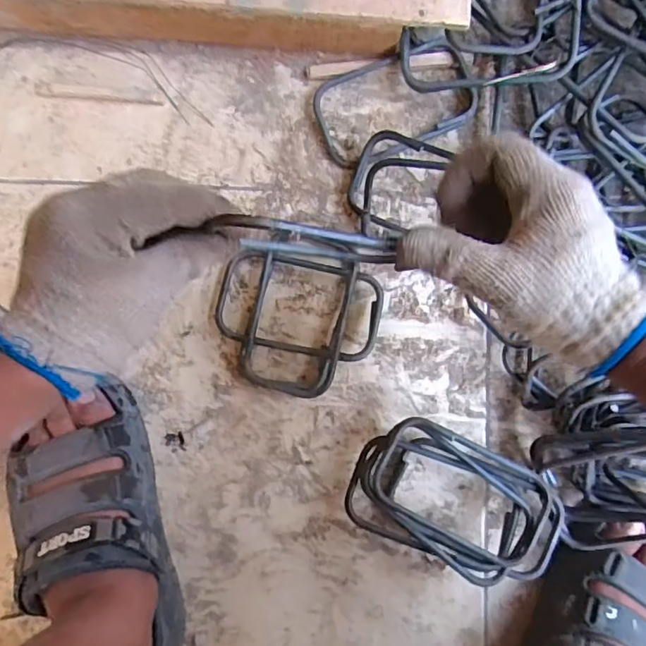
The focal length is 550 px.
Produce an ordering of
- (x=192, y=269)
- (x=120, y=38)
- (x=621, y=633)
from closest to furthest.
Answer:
(x=192, y=269)
(x=621, y=633)
(x=120, y=38)

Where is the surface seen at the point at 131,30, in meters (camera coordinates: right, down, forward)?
(-0.165, -0.252, 0.473)

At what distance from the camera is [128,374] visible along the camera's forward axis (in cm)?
49.6

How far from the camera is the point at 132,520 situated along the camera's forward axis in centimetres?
42.9

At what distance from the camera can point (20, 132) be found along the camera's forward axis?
50.0 cm

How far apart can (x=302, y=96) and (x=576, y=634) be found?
0.515 meters

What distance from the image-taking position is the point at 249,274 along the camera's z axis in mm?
502

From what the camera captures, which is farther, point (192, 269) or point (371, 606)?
point (371, 606)

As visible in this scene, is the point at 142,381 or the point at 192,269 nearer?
the point at 192,269

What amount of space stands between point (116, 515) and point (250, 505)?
11.9 centimetres

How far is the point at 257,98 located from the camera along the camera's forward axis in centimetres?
50.8

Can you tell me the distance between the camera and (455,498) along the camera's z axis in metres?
0.501

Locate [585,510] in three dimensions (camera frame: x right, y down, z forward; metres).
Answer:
(0.235, 0.168, 0.491)

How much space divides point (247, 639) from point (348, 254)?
354 millimetres

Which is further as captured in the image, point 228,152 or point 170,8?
point 228,152

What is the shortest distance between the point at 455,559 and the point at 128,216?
0.373 metres

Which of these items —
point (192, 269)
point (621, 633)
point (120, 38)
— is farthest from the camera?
point (120, 38)

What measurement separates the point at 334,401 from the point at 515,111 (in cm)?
32.2

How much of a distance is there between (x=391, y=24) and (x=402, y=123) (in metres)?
0.084

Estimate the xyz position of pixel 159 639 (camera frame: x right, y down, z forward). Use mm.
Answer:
(-137, 264, 458)

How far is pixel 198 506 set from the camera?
493mm

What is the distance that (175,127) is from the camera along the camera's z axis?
50.5 centimetres

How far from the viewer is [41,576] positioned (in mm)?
399
